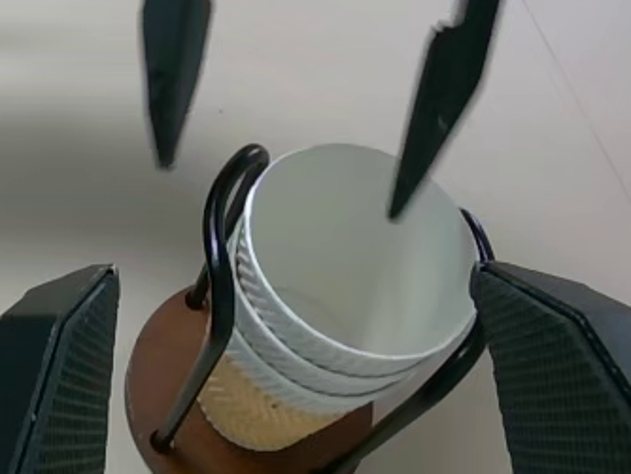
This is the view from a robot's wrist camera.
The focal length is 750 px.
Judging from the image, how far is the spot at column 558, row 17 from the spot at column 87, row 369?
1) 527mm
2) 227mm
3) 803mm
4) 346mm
1)
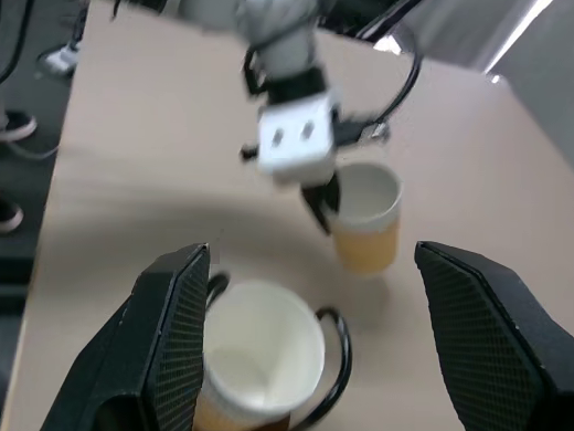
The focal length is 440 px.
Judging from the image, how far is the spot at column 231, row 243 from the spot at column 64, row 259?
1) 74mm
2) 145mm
2)
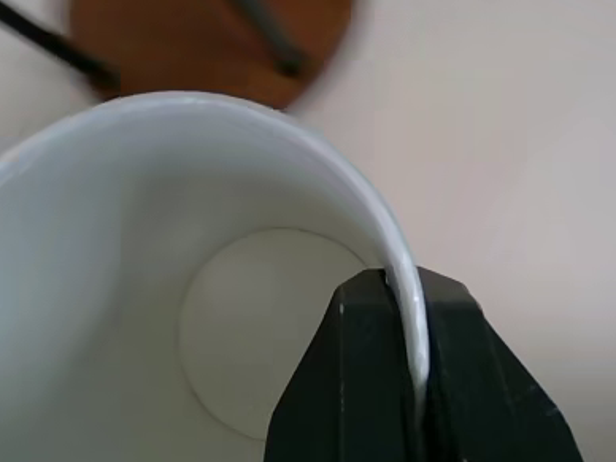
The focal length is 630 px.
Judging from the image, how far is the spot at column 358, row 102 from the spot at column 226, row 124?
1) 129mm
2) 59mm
1)
